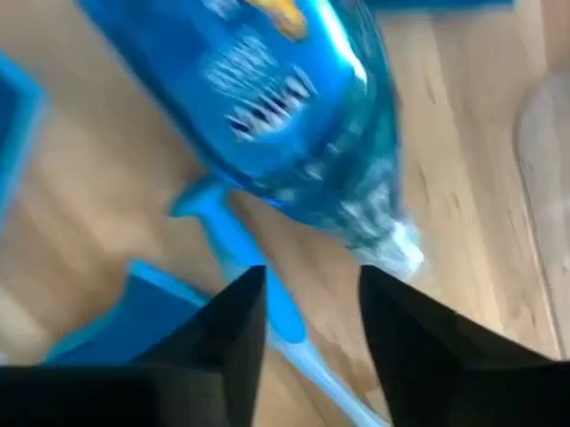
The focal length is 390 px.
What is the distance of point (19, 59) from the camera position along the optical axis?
0.459 ft

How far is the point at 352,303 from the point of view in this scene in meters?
0.204

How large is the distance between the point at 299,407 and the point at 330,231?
139 mm

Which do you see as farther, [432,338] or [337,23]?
[337,23]

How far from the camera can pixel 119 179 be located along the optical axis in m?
0.163

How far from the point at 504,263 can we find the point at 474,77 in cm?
10.1

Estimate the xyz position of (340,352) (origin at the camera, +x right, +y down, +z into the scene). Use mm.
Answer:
(31, 79, 218)

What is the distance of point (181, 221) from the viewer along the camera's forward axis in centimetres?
17.4

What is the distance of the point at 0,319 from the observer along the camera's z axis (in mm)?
183

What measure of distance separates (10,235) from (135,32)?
12.1 centimetres

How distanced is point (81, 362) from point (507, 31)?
246 mm

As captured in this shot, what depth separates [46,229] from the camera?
0.168 m

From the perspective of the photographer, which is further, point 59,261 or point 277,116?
point 59,261

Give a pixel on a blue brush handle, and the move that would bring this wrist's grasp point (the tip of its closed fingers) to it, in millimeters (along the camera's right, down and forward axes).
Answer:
[284,311], offset (-10, 28, 76)

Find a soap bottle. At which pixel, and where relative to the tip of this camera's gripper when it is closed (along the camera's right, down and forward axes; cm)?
[286,96], offset (-0.9, -5.2, 0.0)

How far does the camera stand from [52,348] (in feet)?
0.633

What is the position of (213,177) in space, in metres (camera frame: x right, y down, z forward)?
(-0.030, -0.015, 0.163)

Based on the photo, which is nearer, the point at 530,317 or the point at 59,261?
the point at 59,261

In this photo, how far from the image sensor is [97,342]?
188mm
